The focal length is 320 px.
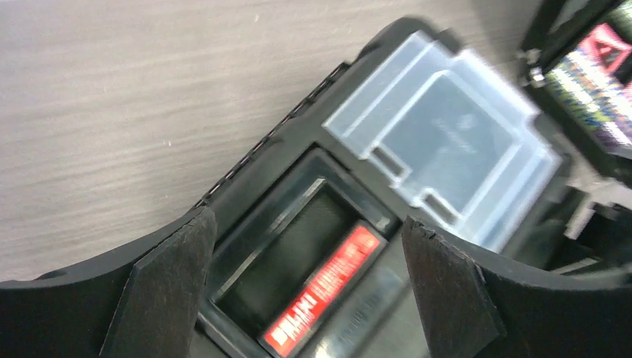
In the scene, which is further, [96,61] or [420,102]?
[96,61]

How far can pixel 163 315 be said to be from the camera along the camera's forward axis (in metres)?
0.096

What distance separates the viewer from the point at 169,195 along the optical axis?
0.382 m

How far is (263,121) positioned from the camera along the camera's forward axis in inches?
16.40

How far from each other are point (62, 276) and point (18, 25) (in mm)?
495

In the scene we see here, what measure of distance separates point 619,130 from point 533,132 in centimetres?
34.3

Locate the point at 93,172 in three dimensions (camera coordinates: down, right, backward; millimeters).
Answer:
(-8, -260, -374)

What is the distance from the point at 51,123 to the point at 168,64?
0.498 feet

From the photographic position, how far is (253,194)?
19.6cm

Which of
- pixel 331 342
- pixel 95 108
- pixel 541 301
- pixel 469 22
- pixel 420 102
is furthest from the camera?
pixel 469 22

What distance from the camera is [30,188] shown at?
0.361 m

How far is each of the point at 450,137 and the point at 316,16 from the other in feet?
1.064

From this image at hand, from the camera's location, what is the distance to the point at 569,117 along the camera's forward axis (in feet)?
1.518

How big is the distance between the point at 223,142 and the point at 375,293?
282 millimetres

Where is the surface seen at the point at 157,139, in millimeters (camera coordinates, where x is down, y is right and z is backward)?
(-48, -194, -392)

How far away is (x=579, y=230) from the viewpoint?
339 mm

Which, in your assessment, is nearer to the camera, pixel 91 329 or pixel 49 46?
pixel 91 329

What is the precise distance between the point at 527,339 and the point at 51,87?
1.658 ft

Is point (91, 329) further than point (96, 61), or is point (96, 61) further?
point (96, 61)

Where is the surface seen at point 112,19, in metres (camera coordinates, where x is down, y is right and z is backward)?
(-0.206, -0.263, -0.415)

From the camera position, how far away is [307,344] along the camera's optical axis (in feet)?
0.602

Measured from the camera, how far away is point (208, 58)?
1.388 feet

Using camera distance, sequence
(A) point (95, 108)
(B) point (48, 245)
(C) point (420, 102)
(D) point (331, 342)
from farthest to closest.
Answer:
(A) point (95, 108)
(B) point (48, 245)
(C) point (420, 102)
(D) point (331, 342)
